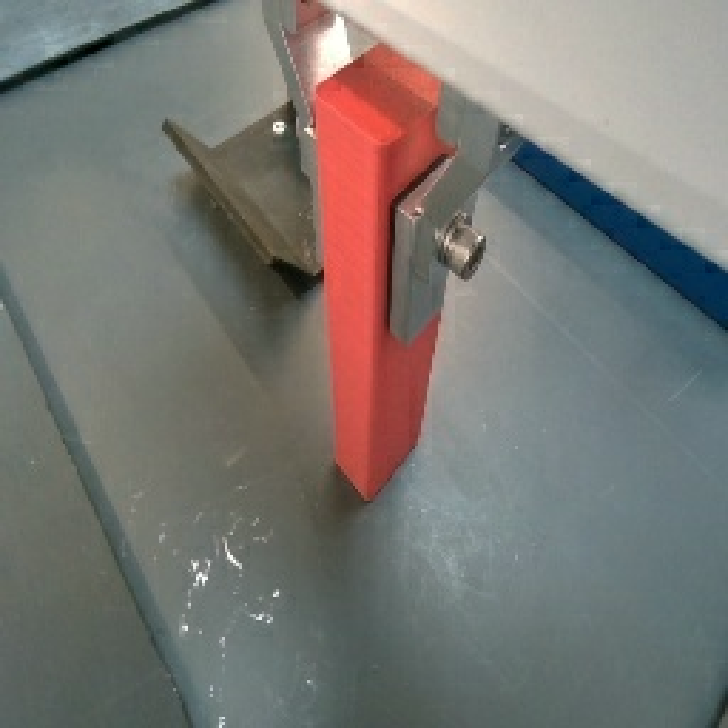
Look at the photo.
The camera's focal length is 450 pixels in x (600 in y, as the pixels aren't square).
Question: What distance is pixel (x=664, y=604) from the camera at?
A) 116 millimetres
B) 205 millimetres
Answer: B

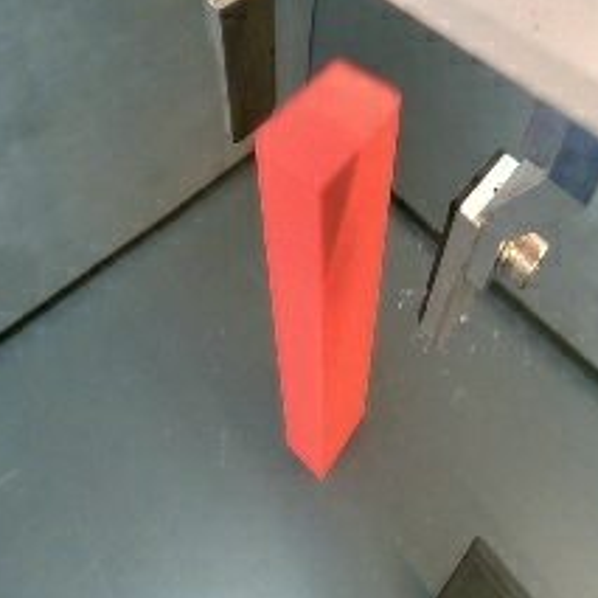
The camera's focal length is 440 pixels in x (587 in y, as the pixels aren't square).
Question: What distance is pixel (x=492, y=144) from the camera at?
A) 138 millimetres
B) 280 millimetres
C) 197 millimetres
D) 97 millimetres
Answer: B

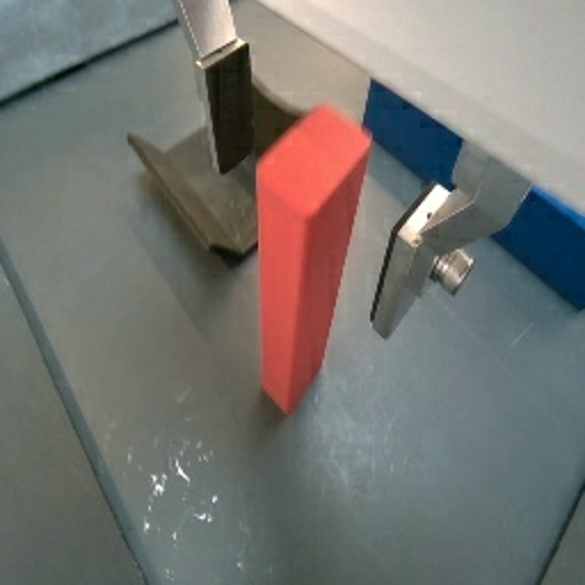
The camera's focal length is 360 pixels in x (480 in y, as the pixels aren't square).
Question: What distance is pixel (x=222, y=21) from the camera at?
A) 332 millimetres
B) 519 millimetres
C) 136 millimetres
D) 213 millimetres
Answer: C

